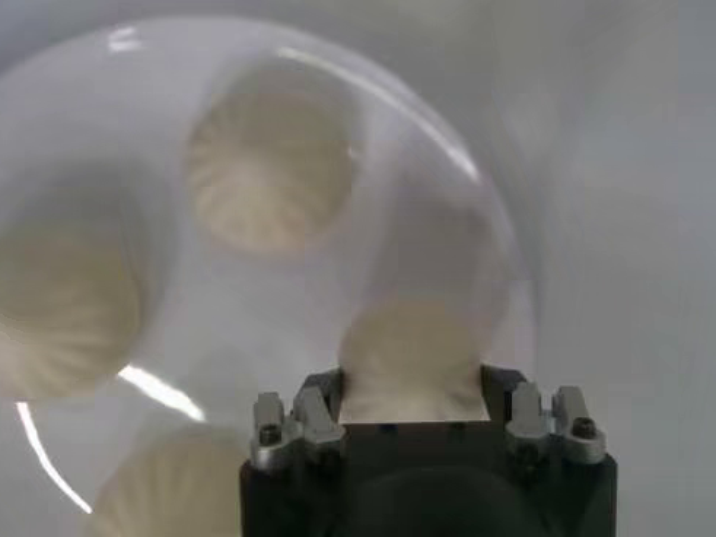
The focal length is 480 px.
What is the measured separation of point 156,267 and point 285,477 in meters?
0.150

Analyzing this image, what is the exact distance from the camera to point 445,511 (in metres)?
0.126

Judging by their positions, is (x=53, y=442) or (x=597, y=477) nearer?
(x=597, y=477)

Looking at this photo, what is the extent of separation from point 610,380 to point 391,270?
0.154m

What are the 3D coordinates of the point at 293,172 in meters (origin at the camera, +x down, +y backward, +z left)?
(-0.049, -0.255, 0.033)

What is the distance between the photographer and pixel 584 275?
28.3cm

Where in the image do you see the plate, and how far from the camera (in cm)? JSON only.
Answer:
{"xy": [413, 234], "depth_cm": 26.6}

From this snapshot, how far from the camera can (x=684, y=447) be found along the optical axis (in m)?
0.285

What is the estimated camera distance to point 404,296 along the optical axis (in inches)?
10.52

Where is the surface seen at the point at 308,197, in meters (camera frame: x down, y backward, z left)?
(-0.037, -0.259, 0.026)

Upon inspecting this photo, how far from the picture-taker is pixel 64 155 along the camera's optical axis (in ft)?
0.808

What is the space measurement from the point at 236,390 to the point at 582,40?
0.290m

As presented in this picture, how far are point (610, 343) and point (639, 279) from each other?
1.76 inches

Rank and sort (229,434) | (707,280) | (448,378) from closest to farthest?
(448,378), (229,434), (707,280)

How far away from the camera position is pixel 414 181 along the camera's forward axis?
0.859ft

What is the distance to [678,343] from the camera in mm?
287

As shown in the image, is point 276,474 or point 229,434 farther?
point 229,434

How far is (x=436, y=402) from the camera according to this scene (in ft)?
0.739
